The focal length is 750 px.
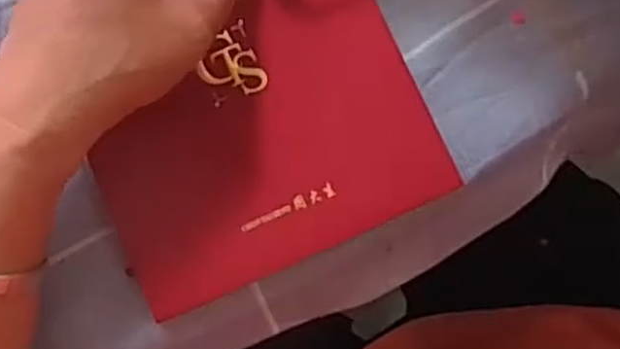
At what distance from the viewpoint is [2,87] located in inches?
9.99

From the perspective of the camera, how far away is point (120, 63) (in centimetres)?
25.5

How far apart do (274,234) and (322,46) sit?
8.2 centimetres

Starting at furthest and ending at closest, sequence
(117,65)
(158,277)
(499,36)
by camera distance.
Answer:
(499,36)
(158,277)
(117,65)

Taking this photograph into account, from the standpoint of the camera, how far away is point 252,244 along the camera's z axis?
1.026 feet

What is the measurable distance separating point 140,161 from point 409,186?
113 mm

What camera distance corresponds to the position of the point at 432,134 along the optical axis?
322 millimetres

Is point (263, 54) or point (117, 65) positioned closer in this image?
point (117, 65)

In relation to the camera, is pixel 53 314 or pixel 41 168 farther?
pixel 53 314

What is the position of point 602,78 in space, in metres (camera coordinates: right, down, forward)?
(0.129, -0.043, 0.346)

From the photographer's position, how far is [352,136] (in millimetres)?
319

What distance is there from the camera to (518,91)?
1.106 ft

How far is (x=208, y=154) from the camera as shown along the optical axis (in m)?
0.32

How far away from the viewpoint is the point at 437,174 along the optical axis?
0.32m

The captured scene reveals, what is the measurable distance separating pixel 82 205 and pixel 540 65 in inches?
8.26

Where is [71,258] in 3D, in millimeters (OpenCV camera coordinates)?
(-102, 36, 315)

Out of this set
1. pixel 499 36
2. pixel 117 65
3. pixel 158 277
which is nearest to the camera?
pixel 117 65

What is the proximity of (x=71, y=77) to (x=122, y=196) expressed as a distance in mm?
74

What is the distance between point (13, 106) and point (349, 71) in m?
0.14

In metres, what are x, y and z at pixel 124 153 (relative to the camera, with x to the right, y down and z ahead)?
(-0.078, -0.009, 0.311)

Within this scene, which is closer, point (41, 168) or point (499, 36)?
point (41, 168)

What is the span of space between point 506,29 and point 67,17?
0.19 meters

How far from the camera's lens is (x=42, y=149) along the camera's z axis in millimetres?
252
